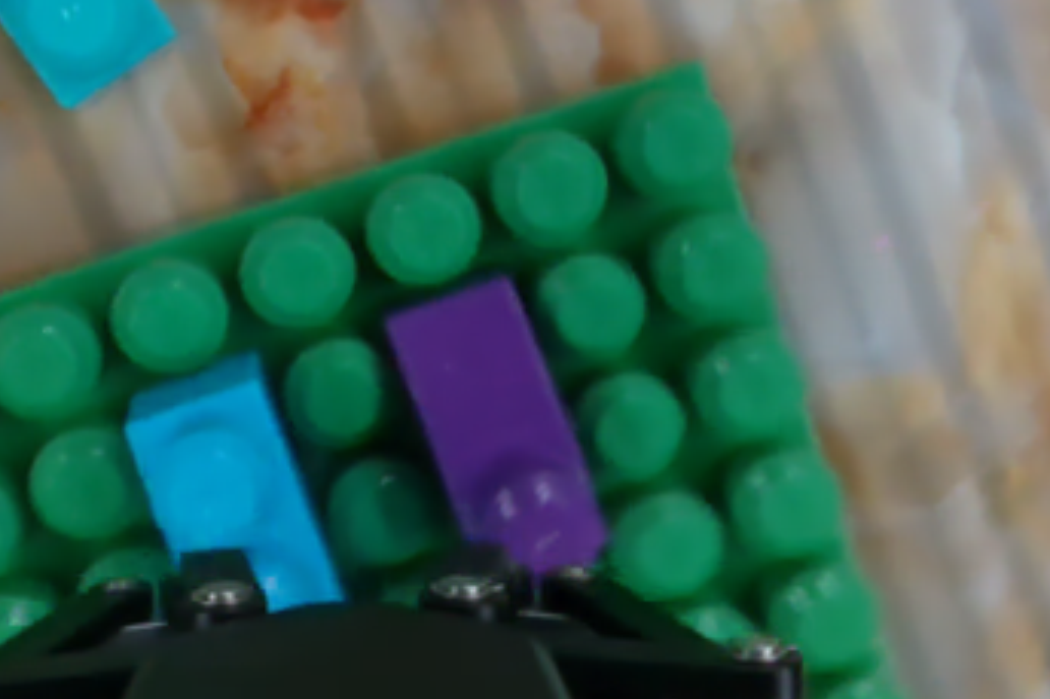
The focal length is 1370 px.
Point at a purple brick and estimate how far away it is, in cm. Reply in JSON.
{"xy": [465, 337], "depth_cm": 32.1}
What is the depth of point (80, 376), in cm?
32.3
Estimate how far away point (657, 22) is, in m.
0.37
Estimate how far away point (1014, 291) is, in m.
0.39
